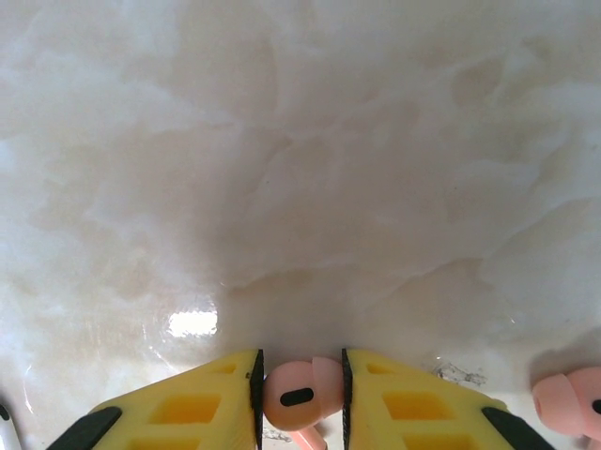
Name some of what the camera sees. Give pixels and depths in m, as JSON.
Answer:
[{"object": "coral earbud", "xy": [299, 396], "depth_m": 0.086}]

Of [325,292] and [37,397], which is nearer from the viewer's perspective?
[325,292]

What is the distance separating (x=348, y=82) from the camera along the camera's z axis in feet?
0.24

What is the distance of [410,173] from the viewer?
0.08 m

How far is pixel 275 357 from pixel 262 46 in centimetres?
7.3

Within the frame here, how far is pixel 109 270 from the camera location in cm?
9.2

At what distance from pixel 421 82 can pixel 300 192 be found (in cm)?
3.2

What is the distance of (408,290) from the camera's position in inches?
3.35

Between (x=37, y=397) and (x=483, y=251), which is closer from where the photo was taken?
(x=483, y=251)

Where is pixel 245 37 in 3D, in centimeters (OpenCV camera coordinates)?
(-1.1, -3.7, 7.2)

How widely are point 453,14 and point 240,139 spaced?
47mm

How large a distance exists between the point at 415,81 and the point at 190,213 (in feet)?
0.18

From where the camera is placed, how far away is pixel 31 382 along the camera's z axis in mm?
106

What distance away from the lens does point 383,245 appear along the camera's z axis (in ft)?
0.27

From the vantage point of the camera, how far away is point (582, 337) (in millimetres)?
84

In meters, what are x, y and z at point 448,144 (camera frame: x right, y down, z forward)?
(0.030, -0.017, 0.074)

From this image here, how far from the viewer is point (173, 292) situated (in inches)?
3.61
